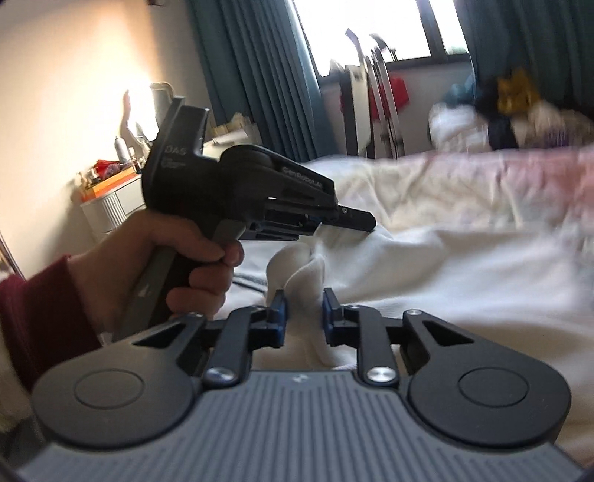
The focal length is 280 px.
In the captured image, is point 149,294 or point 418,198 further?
point 418,198

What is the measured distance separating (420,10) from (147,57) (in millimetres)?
1879

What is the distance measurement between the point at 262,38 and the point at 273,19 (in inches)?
6.57

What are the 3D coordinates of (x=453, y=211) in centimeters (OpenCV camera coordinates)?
(24.8, -4.0, 42.0)

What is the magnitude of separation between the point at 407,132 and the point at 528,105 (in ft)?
2.600

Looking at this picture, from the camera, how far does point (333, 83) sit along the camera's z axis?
1.680 metres

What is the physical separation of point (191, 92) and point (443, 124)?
72.70 inches

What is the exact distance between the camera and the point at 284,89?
5.719ft

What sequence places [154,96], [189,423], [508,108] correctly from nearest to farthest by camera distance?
[189,423] < [508,108] < [154,96]

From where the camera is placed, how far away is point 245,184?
7.10 inches

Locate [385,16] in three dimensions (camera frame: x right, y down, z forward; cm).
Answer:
(53.0, -142.0, 134.6)

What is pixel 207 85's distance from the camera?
2.001 m

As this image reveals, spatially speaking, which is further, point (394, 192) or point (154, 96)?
point (154, 96)

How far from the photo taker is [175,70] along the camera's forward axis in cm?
172.5

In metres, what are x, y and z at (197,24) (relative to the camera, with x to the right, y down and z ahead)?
(-0.887, -1.758, 1.712)

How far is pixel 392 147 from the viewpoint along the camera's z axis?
1358mm

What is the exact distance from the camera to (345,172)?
624mm

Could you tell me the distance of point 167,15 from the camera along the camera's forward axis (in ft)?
4.965

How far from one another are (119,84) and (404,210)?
1888 mm

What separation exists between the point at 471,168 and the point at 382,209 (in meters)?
0.209

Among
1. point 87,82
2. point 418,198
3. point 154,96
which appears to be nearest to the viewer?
point 418,198

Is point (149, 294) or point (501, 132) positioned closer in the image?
point (149, 294)

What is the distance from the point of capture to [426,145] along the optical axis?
4.814ft
